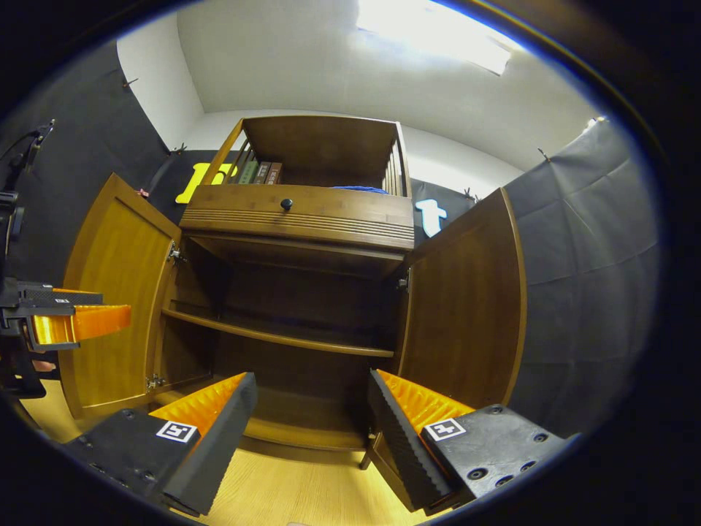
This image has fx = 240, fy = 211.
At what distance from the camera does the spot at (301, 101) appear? about 1.87 m
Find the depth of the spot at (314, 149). about 0.85 m
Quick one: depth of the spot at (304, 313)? about 0.75 m
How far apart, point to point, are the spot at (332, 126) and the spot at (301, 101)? about 1.79 m
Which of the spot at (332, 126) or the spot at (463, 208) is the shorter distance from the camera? the spot at (332, 126)
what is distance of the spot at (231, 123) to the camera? about 1.72 m
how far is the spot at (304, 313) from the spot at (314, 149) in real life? about 0.72 m
